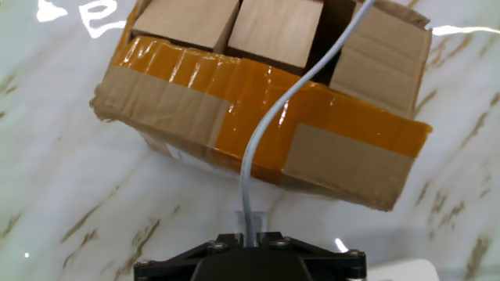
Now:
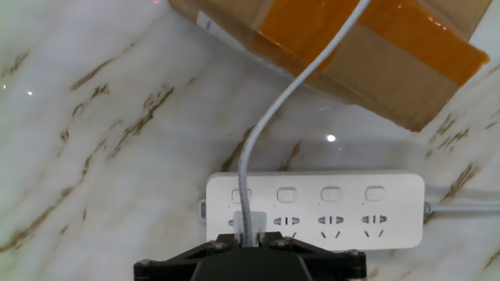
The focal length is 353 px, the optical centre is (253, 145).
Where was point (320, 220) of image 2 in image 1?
out of view
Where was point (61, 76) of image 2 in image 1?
[51, 230]
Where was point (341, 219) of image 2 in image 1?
out of view
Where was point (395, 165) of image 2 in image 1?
[401, 255]
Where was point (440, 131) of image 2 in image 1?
[434, 210]
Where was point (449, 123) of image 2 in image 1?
[441, 200]
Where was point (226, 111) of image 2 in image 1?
[215, 232]
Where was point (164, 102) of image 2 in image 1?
[152, 235]
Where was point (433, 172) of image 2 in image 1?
[444, 254]
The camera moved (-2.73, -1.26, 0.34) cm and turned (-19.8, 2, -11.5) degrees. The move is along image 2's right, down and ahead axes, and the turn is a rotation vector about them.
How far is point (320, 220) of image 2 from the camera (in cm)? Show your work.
In image 1: out of view, so can't triangulate
Depth by eye ~ 33.8 cm
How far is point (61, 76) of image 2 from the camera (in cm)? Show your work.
In image 1: (51, 230)
Lens distortion: small
Corrected for the turn = (51, 230) rotated by (19.8, -2, 11.5) degrees = (34, 64)
Shift in x = 34 - 61 = -27 px
Pixels from centre = 34 - 253 = -219 px
Depth = (focal length * move right - pixels from centre * move ahead) / shift = (353 * (-2.73) - (-219) * 0.34) / (-27) = (-963.69 - (-74.46)) / (-27) = -889.23 / (-27) = 32.9 cm
